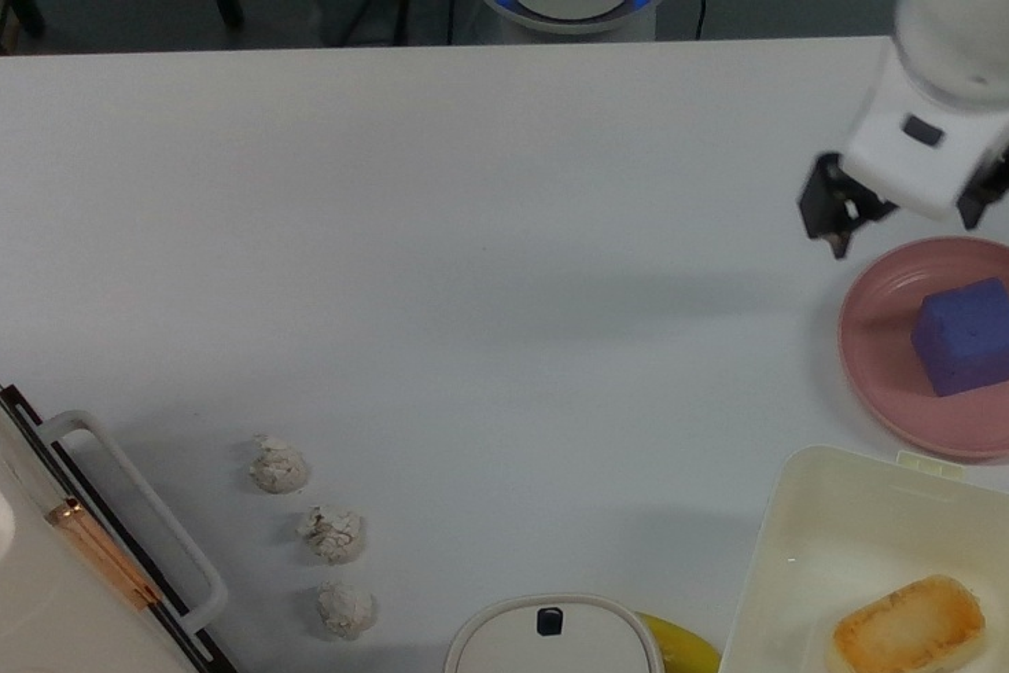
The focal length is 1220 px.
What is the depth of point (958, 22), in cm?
57.2
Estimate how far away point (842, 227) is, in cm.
78.5
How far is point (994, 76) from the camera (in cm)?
60.2
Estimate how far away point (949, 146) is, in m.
0.63
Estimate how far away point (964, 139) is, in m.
0.63
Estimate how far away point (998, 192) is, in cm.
79.2
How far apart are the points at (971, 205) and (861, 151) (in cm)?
21.0
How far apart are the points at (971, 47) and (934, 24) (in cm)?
2.1
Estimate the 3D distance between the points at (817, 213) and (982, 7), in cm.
22.0
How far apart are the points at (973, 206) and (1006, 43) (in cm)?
24.9
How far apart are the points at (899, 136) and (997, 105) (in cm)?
5.0
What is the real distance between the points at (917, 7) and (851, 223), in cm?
19.2
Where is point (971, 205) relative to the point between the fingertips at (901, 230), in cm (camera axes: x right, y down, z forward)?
4.3, -1.2, -2.0
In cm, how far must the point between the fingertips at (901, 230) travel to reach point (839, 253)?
5.0
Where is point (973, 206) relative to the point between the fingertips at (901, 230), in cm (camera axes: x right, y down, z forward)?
4.4, -1.1, -2.3
